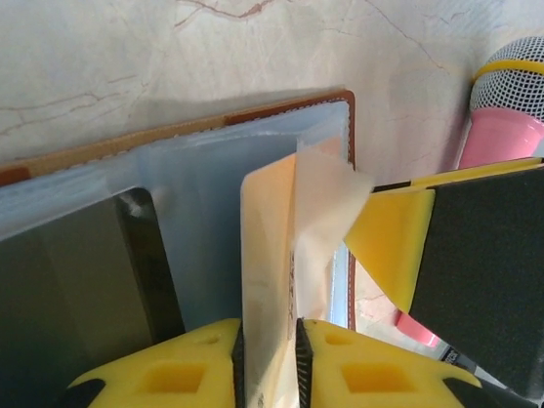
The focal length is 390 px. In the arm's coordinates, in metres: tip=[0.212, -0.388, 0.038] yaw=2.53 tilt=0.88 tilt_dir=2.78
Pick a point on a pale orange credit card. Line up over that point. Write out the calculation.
Pale orange credit card: pixel (271, 242)
Spot straight below the gripper: (260, 332)
Offset right in the picture ≈ 0.006 m
Offset up in the picture ≈ 0.023 m
Picture right, in the arm's axes = (cos(yaw), sin(yaw)) = (cos(2.53), sin(2.53)) = (-0.819, 0.574)
Picture up, in the arm's axes = (-sin(yaw), cos(yaw)) = (-0.574, -0.819)
Move = offset right × picture right + offset up × picture up = 0.006 × (-0.819, 0.574) + 0.023 × (-0.574, -0.819) = (-0.018, -0.015) m
Goal = tip + move = (0.212, -0.388) + (-0.018, -0.015) = (0.194, -0.403) m
Distance to move = √((-0.018)² + (-0.015)²) = 0.023 m
Lined up before moving (within 0.02 m)? 0.023 ≥ 0.02, so no
